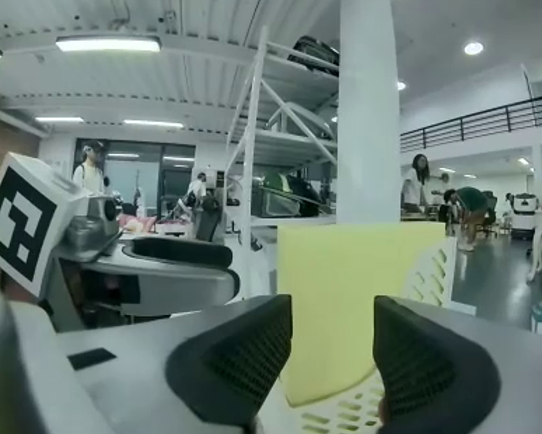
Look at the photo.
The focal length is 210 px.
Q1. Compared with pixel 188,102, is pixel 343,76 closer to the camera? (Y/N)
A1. Y

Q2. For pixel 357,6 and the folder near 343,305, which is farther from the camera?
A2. pixel 357,6

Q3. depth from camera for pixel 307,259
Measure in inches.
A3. 8.0

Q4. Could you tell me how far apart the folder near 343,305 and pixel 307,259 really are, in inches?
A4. 2.7

